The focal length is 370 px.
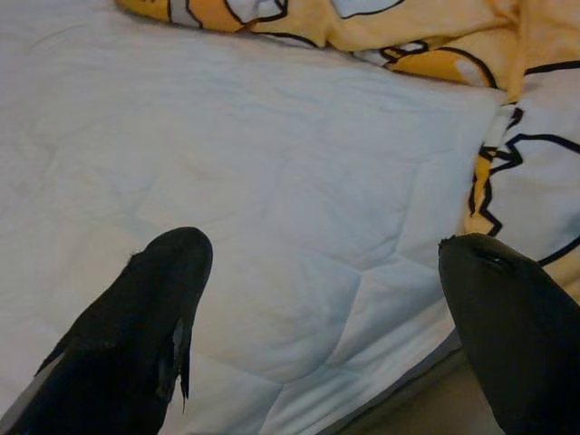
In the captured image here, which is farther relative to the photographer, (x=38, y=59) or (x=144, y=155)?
(x=38, y=59)

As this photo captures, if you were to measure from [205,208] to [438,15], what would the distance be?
0.319m

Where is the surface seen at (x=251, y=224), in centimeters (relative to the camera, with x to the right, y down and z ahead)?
(-3.5, 0.5, 32.1)

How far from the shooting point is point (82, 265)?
31.9 centimetres

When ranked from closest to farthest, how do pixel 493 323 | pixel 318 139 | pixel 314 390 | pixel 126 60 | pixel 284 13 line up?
pixel 493 323
pixel 314 390
pixel 318 139
pixel 284 13
pixel 126 60

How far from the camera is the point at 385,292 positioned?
0.994 feet

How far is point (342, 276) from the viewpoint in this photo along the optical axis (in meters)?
0.301

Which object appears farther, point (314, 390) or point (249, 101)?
point (249, 101)

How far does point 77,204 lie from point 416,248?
32.0cm

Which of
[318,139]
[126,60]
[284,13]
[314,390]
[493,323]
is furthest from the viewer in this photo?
[126,60]

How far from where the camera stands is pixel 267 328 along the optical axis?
11.25 inches

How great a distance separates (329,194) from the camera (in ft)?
1.077

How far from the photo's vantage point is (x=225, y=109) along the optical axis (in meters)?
0.406

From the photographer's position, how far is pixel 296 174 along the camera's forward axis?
1.123 ft

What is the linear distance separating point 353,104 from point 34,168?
1.147 feet

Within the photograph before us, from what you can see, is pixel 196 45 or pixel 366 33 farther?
pixel 196 45

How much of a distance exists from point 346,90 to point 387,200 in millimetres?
142

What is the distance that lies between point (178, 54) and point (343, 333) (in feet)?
1.335

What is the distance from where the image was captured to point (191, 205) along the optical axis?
339 mm

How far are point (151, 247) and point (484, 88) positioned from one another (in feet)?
1.259

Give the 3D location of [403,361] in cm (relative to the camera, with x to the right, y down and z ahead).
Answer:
(9.7, 12.4, 31.8)

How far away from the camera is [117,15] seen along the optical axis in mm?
572

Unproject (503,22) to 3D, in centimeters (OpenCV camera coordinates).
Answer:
(21.3, -19.7, 36.7)
